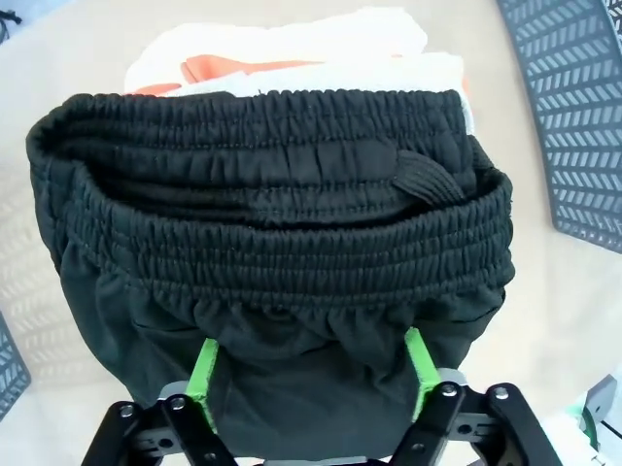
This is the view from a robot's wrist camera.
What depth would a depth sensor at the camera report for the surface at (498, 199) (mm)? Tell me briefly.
From the viewpoint of this photo, the surface at (498, 199) is 97 millimetres away.

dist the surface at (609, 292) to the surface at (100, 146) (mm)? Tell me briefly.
Going straight from the surface at (609, 292) to the surface at (100, 146) covers 510 millimetres.

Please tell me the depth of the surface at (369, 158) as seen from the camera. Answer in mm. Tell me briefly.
The range from the camera to the surface at (369, 158) is 91 millimetres.

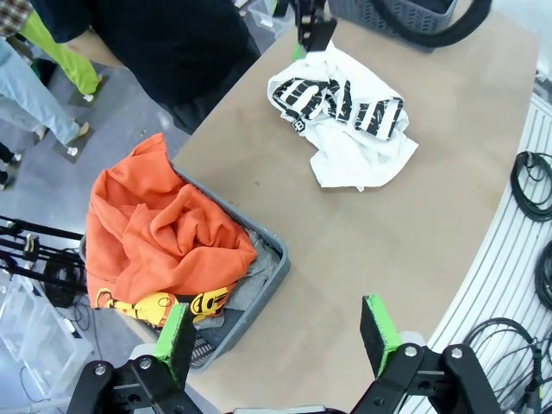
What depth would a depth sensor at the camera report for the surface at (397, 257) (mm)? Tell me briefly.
From the viewpoint of this photo, the surface at (397, 257) is 490 millimetres away.

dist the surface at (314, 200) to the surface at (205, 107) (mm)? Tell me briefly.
Going straight from the surface at (314, 200) to the surface at (205, 107) covers 521 millimetres.

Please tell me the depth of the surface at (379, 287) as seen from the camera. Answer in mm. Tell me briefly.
The range from the camera to the surface at (379, 287) is 482 millimetres.

